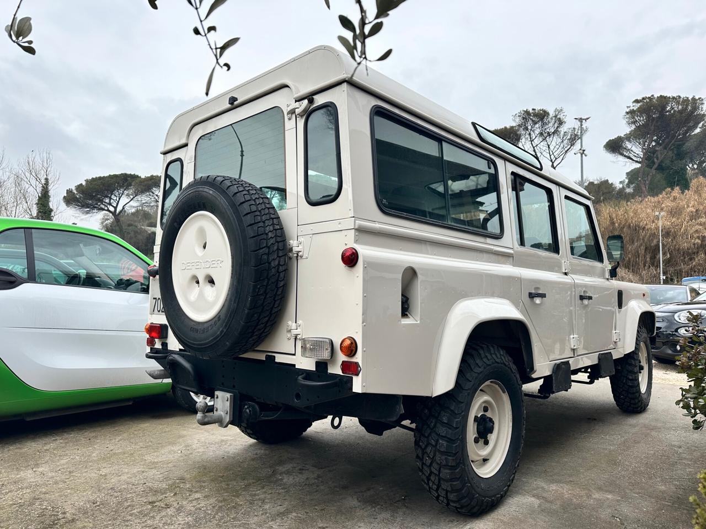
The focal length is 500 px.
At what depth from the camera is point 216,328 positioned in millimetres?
2561

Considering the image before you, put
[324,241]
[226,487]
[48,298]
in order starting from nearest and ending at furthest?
[324,241]
[226,487]
[48,298]

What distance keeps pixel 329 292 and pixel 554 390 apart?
2.18 meters

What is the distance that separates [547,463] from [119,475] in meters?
2.99

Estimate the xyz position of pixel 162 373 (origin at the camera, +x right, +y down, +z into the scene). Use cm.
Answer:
(-131, 76, 347)

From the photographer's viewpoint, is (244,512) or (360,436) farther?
(360,436)

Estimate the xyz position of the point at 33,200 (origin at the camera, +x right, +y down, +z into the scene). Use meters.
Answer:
(-9.45, -1.90, 14.85)

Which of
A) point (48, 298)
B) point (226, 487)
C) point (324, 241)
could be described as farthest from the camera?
point (48, 298)

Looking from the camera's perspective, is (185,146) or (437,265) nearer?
(437,265)

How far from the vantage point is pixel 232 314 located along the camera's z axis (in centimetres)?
247

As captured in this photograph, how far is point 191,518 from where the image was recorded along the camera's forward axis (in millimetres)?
2684

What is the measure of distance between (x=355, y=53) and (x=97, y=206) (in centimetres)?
3359

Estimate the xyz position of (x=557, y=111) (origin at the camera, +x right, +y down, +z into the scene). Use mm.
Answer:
(15073, -11299, 36969)

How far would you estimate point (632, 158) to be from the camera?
40.8 meters

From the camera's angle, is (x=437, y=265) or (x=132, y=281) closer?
(x=437, y=265)

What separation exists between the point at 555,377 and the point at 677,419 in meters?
2.25

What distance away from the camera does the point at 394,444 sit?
4.15 meters

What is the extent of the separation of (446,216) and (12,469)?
3329 mm

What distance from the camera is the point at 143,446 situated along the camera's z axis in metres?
3.91

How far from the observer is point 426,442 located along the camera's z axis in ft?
8.62

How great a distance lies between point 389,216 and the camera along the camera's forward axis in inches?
102

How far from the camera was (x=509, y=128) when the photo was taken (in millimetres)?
36719

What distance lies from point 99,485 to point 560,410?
450 centimetres
